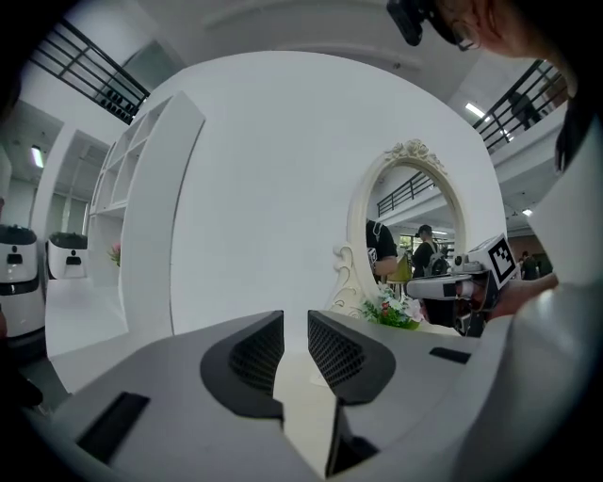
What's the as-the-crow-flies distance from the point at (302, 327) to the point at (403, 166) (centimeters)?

72.5 centimeters

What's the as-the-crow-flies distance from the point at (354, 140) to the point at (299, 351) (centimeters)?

84.8 centimeters

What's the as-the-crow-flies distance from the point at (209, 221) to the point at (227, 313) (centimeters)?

39.6 centimeters

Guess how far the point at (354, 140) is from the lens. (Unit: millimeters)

485 millimeters

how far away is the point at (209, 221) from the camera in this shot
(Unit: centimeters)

55.2 centimeters

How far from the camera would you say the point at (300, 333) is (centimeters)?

45.5 centimeters

